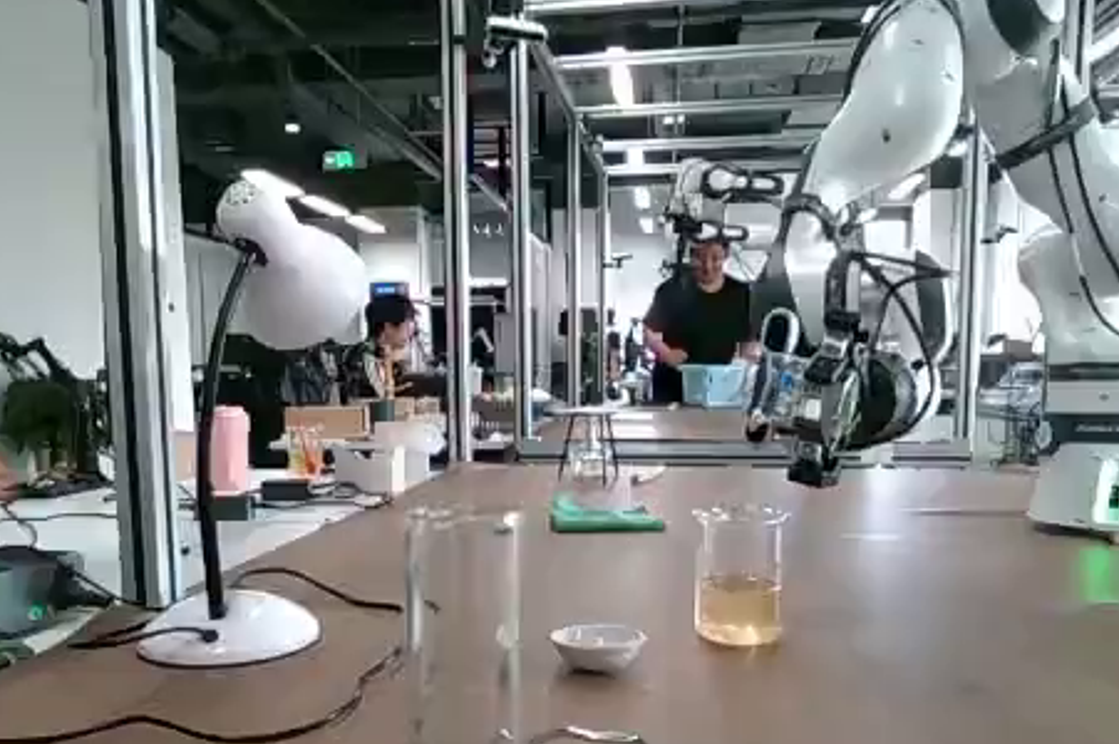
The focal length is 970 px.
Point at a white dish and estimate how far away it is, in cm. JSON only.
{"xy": [604, 648], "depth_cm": 66.2}
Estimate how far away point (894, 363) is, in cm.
86.0
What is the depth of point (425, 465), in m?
1.919
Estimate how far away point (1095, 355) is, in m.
1.162
